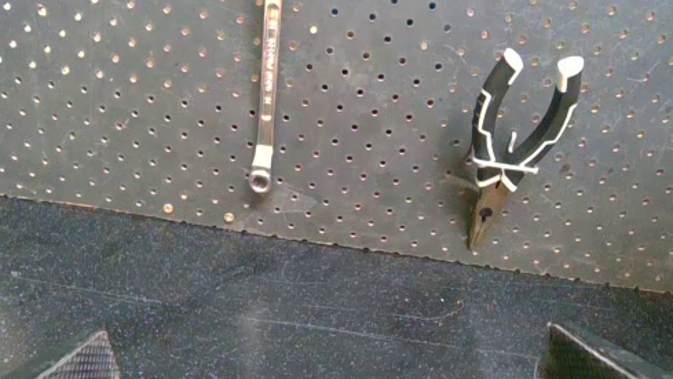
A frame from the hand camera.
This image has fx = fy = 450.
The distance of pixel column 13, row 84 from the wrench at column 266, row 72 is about 20 cm.
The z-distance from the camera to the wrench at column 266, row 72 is 32 cm.
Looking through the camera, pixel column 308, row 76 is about 32 cm away.
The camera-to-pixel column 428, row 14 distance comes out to 30 cm.
